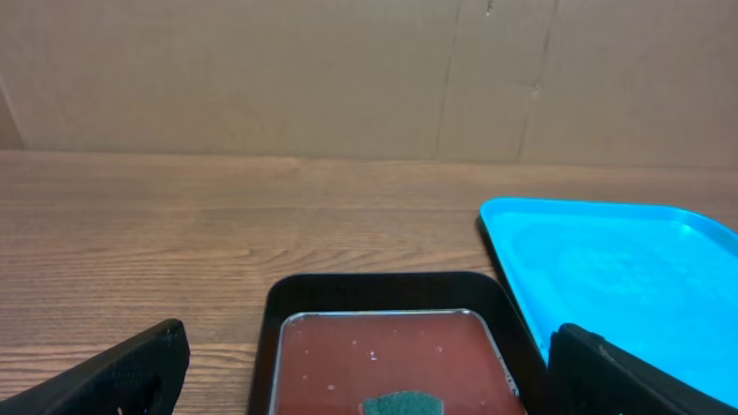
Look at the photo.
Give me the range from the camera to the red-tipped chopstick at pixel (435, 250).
not found
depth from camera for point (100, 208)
44.3 centimeters
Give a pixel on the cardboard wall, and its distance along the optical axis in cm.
(231, 69), 53.1 centimeters
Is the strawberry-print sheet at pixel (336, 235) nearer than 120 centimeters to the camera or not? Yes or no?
no strawberry-print sheet in view
